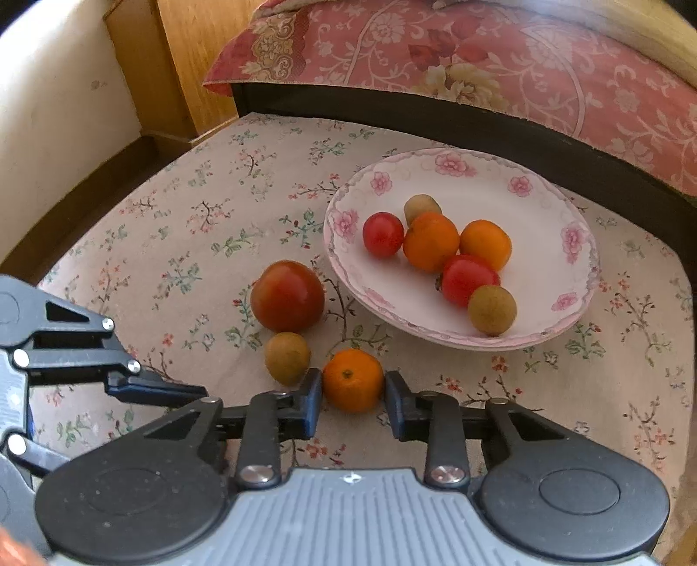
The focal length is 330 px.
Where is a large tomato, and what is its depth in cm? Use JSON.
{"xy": [287, 296], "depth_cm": 17.3}
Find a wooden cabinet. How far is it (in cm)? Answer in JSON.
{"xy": [187, 65], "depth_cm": 56.4}
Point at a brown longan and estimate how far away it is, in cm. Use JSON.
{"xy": [287, 358], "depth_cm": 16.7}
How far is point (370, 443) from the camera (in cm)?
15.5
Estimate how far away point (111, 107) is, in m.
0.742
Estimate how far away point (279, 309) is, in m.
0.174
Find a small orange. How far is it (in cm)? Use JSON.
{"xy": [353, 379], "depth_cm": 13.7}
